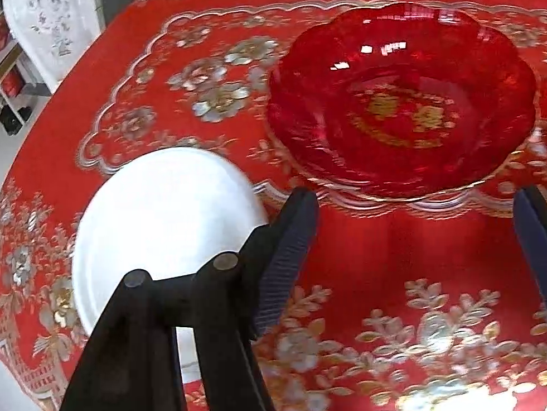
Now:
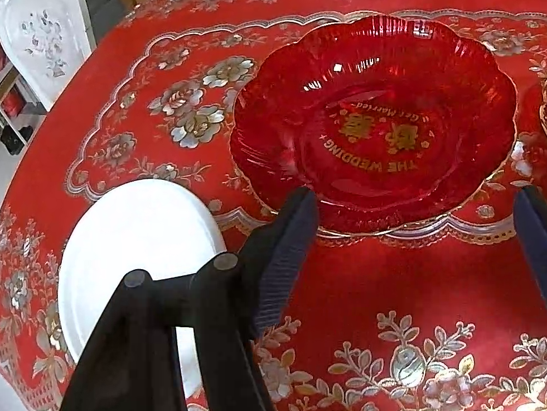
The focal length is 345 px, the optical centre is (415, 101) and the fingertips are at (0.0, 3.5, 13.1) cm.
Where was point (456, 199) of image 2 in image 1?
[479, 175]
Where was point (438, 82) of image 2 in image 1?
[461, 68]
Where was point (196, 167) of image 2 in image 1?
[220, 141]
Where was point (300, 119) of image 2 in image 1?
[328, 97]
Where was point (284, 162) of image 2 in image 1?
[315, 136]
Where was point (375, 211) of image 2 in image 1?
[403, 185]
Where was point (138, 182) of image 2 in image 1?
[164, 151]
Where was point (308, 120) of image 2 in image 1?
[335, 98]
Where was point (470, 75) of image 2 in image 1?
[492, 63]
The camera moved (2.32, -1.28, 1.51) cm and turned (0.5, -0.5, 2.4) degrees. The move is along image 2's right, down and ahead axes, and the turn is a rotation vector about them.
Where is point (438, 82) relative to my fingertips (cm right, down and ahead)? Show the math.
Match in image 1: (461, 68)
Lens distortion: small
With the camera's turn undone = (461, 68) rotated by (-0.5, 0.5, -2.4) degrees = (463, 69)
Disparity in x = 463 - 438 = 25 px
Pixels from centre = 463 - 415 = 48 px
Depth = (focal length * move right - pixels from centre * move ahead) / disparity = (345 * 2.32 - 48 * 1.51) / 25 = (800.4 - 72.48) / 25 = 727.92 / 25 = 29.1 cm
Right of the camera = (x - centre x) * depth / focal length = (438 - 415) * 29.1 / 345 = 1.9 cm
Down from the camera = (y - centre y) * depth / focal length = (82 - 101) * 29.1 / 345 = -1.6 cm
From the fingertips = (right, down, depth) - fingertips = (1.9, -1.6, 29.1) - (0.0, 3.5, 13.1) = (1.9, -5.1, 16.0) cm
Is that point where the fingertips would close? no
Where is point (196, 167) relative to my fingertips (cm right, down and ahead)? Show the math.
Match in image 1: (220, 141)
Lens distortion: too large to triangulate
Depth ≈ 24.5 cm
Right of the camera ≈ -18.5 cm
Down from the camera ≈ 5.6 cm
From the fingertips = (right, down, depth) - fingertips = (-18.5, 5.6, 24.5) - (0.0, 3.5, 13.1) = (-18.5, 2.1, 11.4) cm
Is that point where the fingertips would close? no
